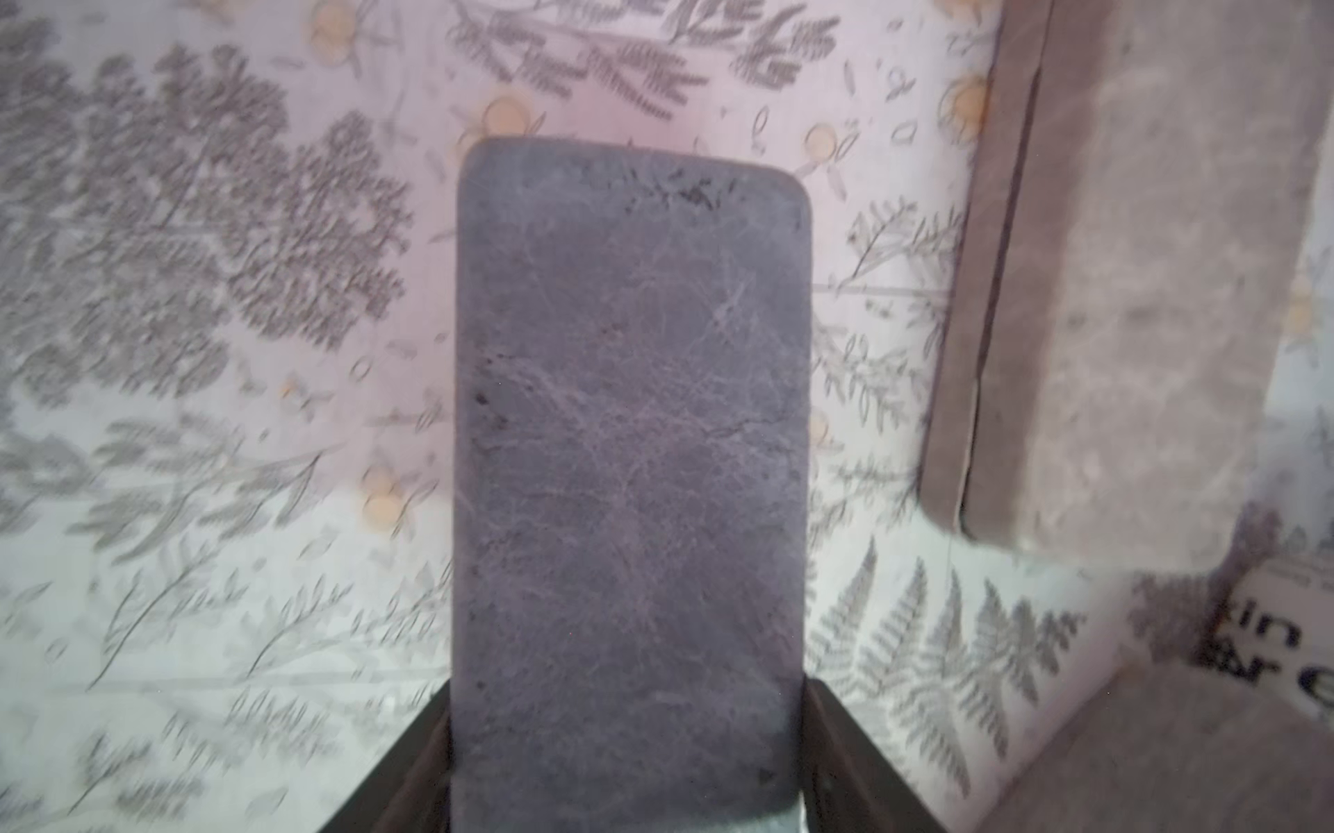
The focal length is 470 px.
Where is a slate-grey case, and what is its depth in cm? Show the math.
Position in the image: (629, 432)
Edges: (455, 484), (806, 489)
Size in the image = sqrt((806 - 455)^2 + (489 - 484)^2) = 351 px
Actual size: about 6.2 cm
Depth = focal length * actual size / size in the image = 470 * 6.2 / 351 = 8.3 cm
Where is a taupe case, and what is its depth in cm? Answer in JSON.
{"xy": [1118, 289], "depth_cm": 11.2}
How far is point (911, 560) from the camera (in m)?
0.151
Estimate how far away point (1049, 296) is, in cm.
11.3
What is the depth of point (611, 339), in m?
0.080
